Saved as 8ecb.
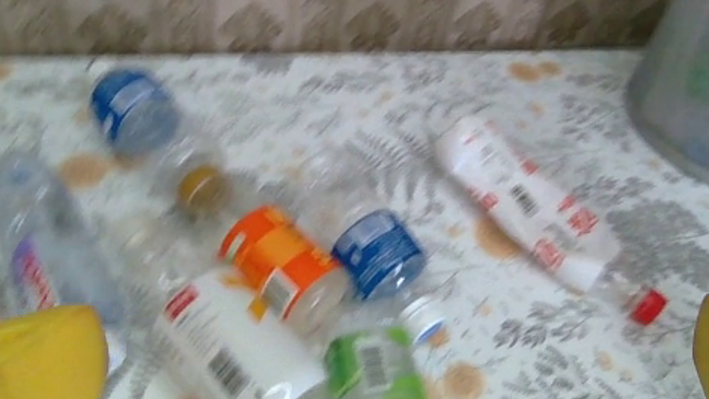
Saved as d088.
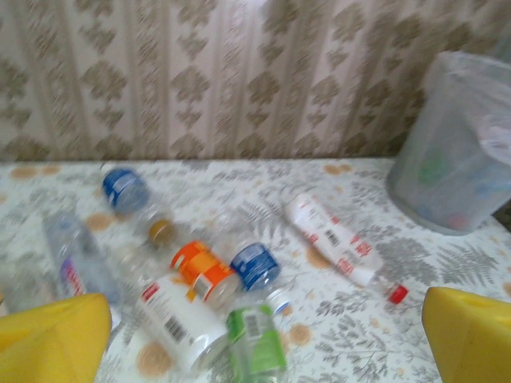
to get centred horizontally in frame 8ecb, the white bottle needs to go left.
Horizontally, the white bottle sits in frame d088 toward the right.
